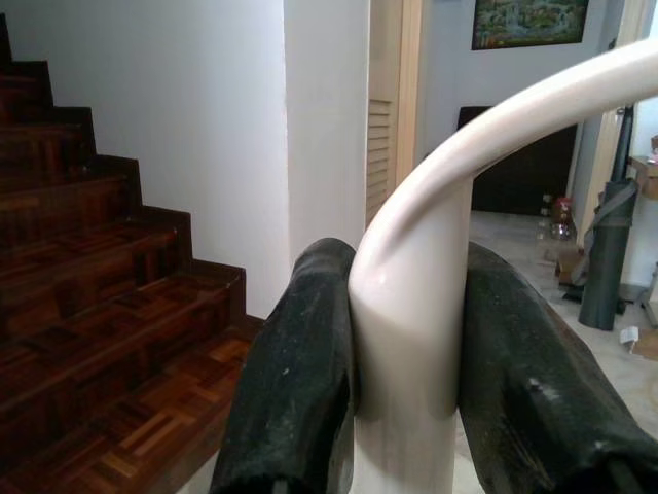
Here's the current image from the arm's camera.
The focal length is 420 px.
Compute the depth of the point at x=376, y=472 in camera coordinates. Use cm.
7.9 cm
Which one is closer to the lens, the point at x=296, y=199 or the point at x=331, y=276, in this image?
The point at x=331, y=276
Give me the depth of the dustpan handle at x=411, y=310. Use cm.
6.6 cm
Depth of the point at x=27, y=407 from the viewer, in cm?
81.0 cm
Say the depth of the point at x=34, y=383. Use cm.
83.5 cm
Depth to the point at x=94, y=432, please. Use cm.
89.0 cm
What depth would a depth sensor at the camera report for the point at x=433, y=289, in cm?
6.5 cm
